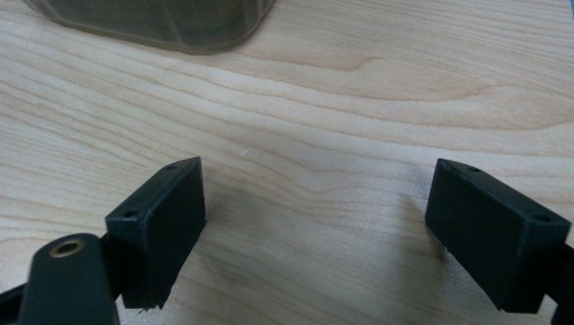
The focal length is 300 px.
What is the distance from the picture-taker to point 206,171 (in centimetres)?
11.1

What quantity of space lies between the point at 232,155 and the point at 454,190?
0.076 m

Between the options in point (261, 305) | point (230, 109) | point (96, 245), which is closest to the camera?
point (96, 245)

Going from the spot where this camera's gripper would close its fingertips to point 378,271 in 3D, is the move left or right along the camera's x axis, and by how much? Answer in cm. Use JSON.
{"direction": "right", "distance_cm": 2.1}

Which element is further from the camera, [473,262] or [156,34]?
[156,34]

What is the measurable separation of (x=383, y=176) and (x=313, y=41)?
77mm

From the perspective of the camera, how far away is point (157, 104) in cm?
12.6

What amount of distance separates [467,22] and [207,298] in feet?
0.571

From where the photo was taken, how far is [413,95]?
127 mm

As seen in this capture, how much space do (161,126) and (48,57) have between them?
0.075 metres

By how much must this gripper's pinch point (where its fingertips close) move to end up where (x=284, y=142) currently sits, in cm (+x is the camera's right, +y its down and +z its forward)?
(-0.9, -1.4, 0.4)

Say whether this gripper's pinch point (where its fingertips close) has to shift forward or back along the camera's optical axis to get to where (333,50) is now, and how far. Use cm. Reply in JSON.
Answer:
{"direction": "forward", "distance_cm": 2.9}

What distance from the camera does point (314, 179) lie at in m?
0.109

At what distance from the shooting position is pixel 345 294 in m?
0.091

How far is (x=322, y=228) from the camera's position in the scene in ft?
0.330

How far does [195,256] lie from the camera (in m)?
0.097

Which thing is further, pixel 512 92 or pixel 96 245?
pixel 512 92

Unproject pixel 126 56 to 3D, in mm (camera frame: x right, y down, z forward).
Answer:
(-77, -51, 140)

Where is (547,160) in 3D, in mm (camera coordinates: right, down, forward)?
(100, -1, 112)

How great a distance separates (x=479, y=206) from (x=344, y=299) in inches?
1.85

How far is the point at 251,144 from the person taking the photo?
0.117 meters

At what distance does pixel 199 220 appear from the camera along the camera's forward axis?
0.094m

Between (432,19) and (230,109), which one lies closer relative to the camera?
(230,109)

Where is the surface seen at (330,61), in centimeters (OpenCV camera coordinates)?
(2.1, -4.7, 13.7)

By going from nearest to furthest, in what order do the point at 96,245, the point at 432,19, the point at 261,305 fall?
the point at 96,245, the point at 261,305, the point at 432,19

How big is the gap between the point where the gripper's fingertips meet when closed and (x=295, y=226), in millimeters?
20

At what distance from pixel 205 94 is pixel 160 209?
0.250 ft
